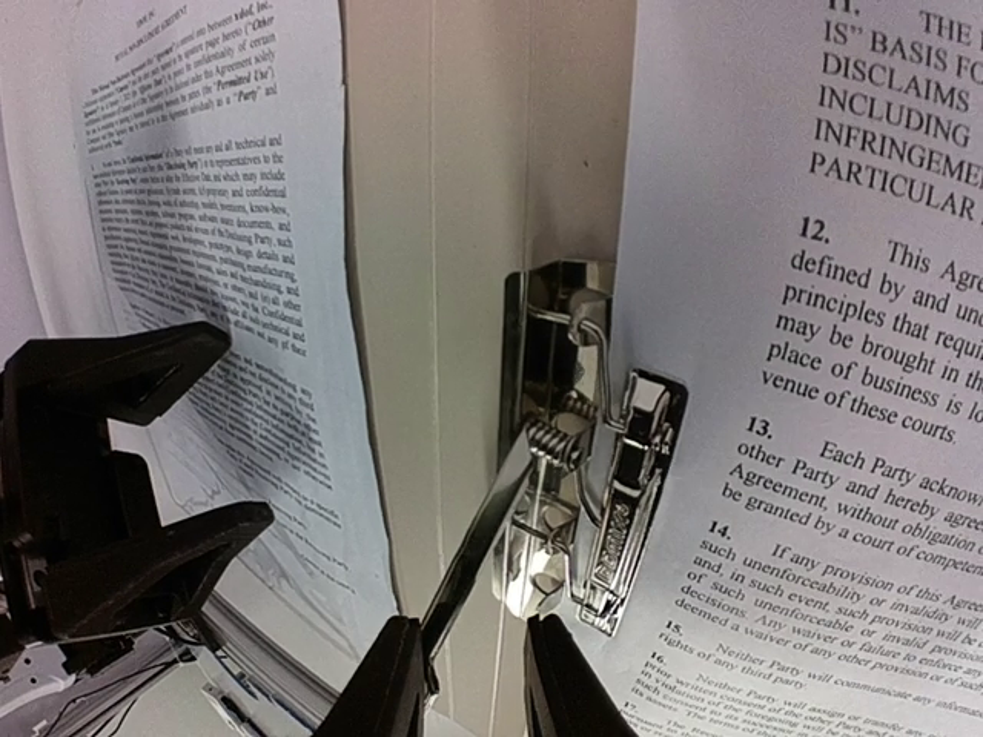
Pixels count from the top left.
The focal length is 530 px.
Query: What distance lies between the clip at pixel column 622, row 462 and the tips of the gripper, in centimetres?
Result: 4.4 centimetres
